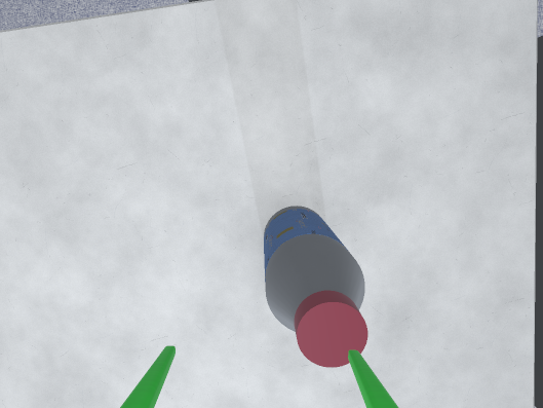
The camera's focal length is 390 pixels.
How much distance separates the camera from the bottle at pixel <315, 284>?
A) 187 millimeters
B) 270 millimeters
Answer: A) 187 millimeters
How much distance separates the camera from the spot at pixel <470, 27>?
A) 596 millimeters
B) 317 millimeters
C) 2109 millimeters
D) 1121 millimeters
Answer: B) 317 millimeters
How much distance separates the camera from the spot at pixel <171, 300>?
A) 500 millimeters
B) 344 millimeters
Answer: B) 344 millimeters
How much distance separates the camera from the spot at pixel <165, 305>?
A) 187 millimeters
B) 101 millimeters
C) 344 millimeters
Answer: C) 344 millimeters
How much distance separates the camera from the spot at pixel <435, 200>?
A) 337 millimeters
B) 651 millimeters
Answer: A) 337 millimeters
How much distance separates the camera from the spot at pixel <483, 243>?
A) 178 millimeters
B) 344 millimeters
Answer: B) 344 millimeters
